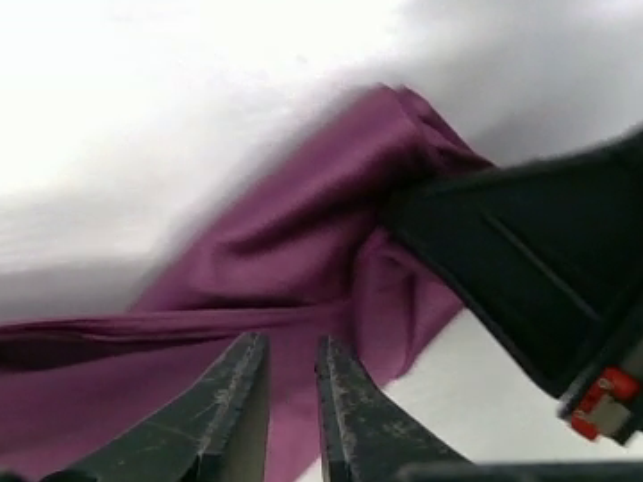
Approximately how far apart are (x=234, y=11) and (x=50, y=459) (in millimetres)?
140

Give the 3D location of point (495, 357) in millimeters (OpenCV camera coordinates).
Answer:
(66, 44, 262)

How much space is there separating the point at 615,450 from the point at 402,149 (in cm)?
17.6

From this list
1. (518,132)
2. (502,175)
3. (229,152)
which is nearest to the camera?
(502,175)

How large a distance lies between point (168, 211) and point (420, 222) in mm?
76

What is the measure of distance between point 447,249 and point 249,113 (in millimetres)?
72

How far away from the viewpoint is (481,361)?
0.261m

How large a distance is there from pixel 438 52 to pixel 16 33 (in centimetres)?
12.5

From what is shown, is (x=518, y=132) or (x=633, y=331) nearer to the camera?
(x=633, y=331)

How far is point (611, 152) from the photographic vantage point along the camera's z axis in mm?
167

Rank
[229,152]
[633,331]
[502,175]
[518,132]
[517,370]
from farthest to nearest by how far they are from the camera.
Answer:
[517,370], [518,132], [229,152], [502,175], [633,331]

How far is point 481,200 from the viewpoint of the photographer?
7.79 inches

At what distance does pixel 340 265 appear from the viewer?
22.6 cm

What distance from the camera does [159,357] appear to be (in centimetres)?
20.9

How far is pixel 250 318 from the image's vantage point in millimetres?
216

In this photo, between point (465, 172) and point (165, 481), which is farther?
point (465, 172)

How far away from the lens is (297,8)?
0.687 ft

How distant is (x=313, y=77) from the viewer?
21.6cm

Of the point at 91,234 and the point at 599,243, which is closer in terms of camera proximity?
the point at 599,243

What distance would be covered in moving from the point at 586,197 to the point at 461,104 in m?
0.069

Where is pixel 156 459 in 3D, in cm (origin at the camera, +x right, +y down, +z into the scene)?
(-1.9, 2.5, 8.0)

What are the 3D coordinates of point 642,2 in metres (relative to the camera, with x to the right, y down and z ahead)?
(0.111, -0.082, 0.244)

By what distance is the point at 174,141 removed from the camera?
0.208 m
